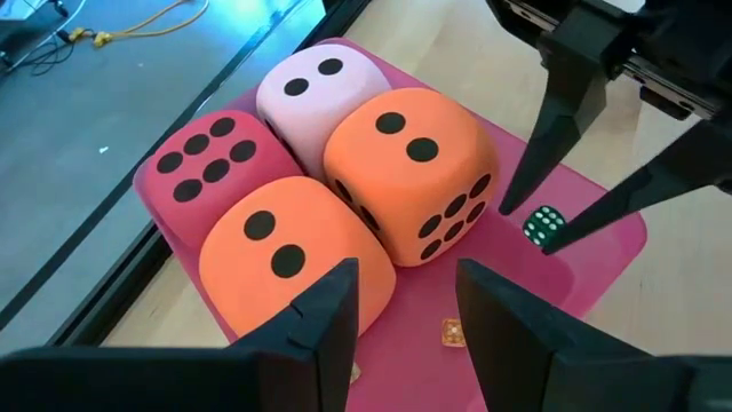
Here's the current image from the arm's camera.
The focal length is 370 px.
Suppose the small green die at pixel (544, 221) gets nudged to the right in the picture; would it end up more centred?

No.

If things can only be pushed leftward in the camera's view, which of the dice at pixel (410, 158) or the small green die at pixel (544, 221) should be pushed to widen the gap between them?

The dice.

Sideways bump of the red die at pixel (222, 156) with the gripper: leading edge is left or right, camera view?

Left.

If the photo is rotated 90 degrees clockwise, which ends up farther right: the small green die at pixel (544, 221) or the dice at pixel (410, 158)?

The dice.

